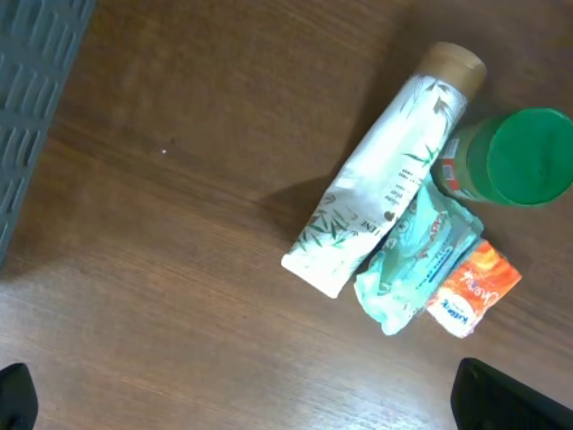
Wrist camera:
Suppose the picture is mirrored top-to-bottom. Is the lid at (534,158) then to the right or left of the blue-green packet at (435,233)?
Right.
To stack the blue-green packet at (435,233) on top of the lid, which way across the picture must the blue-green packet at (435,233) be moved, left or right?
Right.
